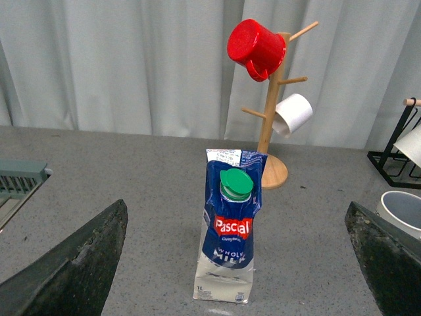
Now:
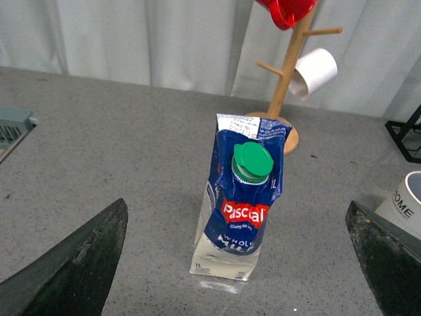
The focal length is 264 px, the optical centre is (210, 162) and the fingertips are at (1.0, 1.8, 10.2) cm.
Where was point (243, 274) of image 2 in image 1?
[242, 295]
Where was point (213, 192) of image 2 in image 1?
[208, 215]
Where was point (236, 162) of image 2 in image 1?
[222, 185]
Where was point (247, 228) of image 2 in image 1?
[236, 240]
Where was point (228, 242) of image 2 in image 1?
[222, 255]
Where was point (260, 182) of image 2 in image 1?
[243, 200]
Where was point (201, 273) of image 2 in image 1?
[203, 297]
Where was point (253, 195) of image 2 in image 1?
[239, 211]
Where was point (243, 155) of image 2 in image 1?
[227, 178]
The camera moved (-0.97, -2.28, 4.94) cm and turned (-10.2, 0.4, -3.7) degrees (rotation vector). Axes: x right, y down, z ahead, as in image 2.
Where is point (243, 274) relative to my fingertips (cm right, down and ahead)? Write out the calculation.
In image 1: (242, 295)
Lens distortion: small
With the camera's turn undone = (242, 295) rotated by (10.2, -0.4, 3.7) degrees = (231, 242)
Parallax in y = 242 − 274 = -32 px
Pixels from centre = 242 − 162 = 80 px
Depth = (focal length × move down − pixels from centre × move ahead) / parallax = (264 × (-2.28) − 80 × 4.94) / (-32) = (-601.92 − 395.2) / (-32) = -997.12 / (-32) = 31.2 cm
Right of the camera ≈ 3.9 cm
Down from the camera ≈ 13.4 cm
Offset = (right, down, depth) − fingertips = (3.9, 13.4, 31.2) − (1.0, 1.8, 10.2) = (2.9, 11.6, 21.0) cm
Is that point where the fingertips would close? no
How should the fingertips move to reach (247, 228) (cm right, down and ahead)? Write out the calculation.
In image 1: (236, 240)
Lens distortion: small
With the camera's turn undone = (236, 240) rotated by (10.2, -0.4, 3.7) degrees = (230, 192)
Parallax in y = 192 − 228 = -36 px
Pixels from centre = 192 − 162 = 30 px
Depth = (focal length × move down − pixels from centre × move ahead) / parallax = (264 × (-2.28) − 30 × 4.94) / (-36) = (-601.92 − 148.2) / (-36) = -750.12 / (-36) = 20.8 cm
Right of the camera = (x − centre x) × depth / focal length = (247 − 210) × 20.8 / 264 = 2.9 cm
Down from the camera = (y − centre y) × depth / focal length = (228 − 162) × 20.8 / 264 = 5.2 cm
Offset = (right, down, depth) − fingertips = (2.9, 5.2, 20.8) − (1.0, 1.8, 10.2) = (1.9, 3.4, 10.6) cm
Is that point where the fingertips would close? no
